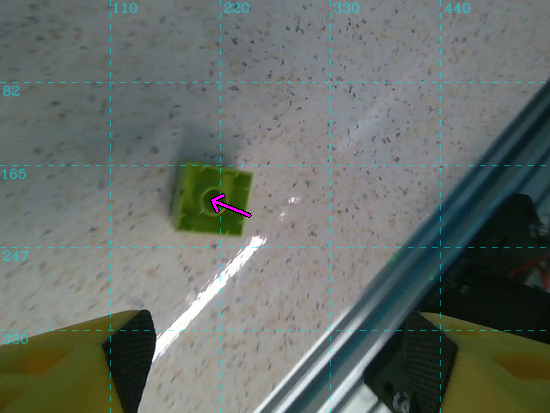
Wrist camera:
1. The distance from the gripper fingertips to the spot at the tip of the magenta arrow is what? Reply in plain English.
About 7.7 centimetres from the spot at the tip of the magenta arrow.
